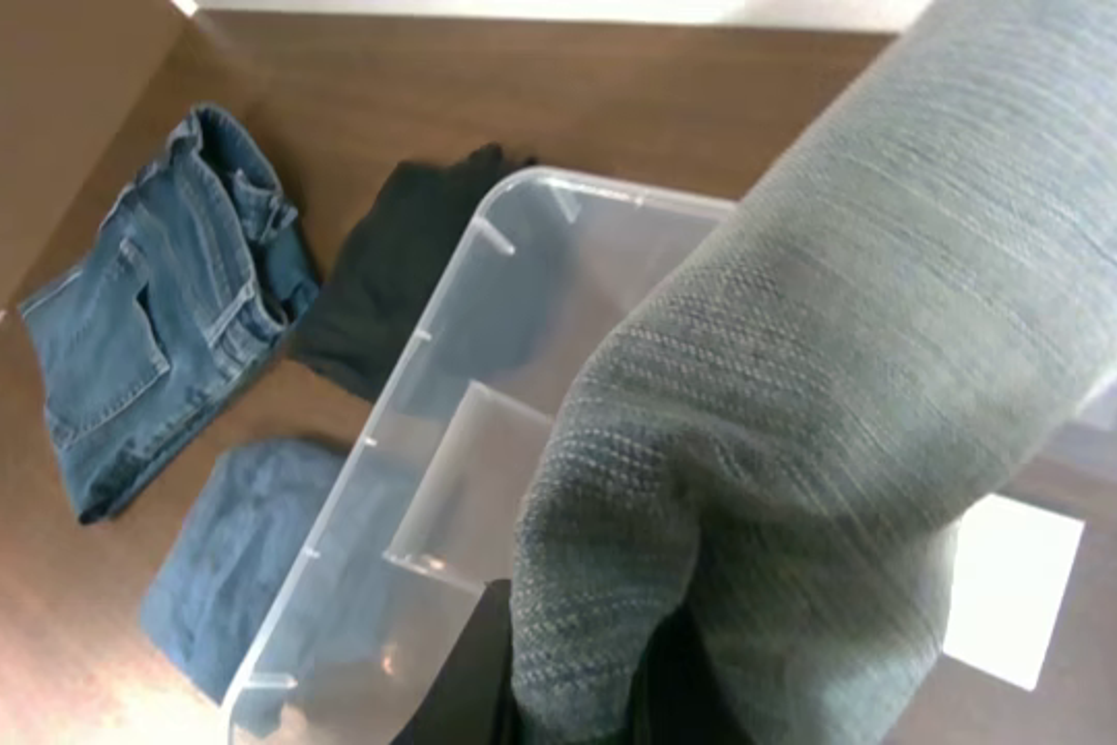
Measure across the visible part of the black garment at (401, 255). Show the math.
Physical span ≈ 18.5 cm
Opposite edges: (324, 375), (462, 161)
Span in the image = √((462 − 324)² + (375 − 161)²) = 255 px
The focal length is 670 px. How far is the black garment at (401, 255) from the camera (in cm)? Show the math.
Depth = focal length × physical span ÷ span in the image = 670 × 18.5 ÷ 255 = 48.6 cm
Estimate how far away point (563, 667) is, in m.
0.066
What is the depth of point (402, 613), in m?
0.321
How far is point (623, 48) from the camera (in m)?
0.491
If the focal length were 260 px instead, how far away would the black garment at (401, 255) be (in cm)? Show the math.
Depth = focal length × physical span ÷ span in the image = 260 × 18.5 ÷ 255 = 18.9 cm
